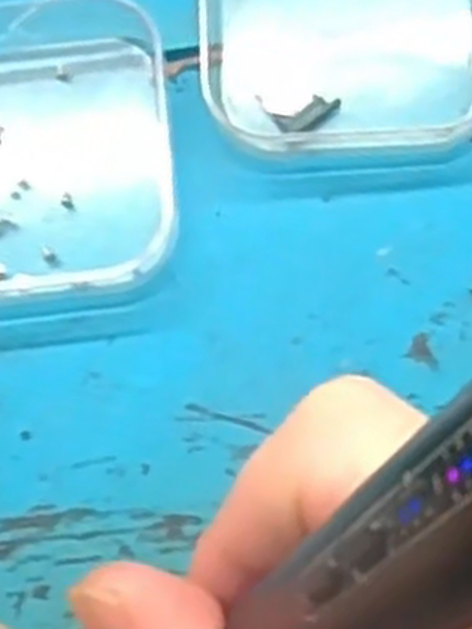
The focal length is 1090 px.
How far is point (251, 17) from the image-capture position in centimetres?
24.0

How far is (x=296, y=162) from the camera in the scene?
23.2 cm

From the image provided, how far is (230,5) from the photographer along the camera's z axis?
0.240m

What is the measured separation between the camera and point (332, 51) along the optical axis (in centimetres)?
24.0

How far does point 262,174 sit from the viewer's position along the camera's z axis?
0.759ft

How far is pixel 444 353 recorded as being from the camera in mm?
218

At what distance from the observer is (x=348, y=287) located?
0.224 metres

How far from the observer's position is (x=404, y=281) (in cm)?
22.3

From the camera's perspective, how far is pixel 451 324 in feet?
0.719

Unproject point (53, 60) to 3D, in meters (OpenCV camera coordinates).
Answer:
(-0.040, -0.056, 0.242)
